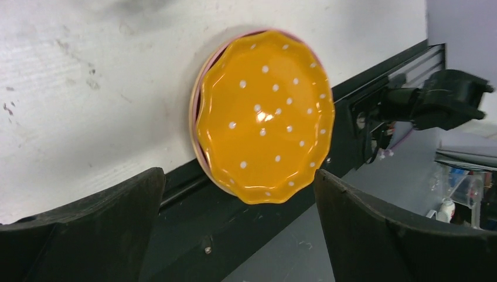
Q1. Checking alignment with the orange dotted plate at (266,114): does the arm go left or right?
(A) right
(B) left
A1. (A) right

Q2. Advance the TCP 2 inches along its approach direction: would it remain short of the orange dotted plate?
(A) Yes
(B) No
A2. (A) Yes

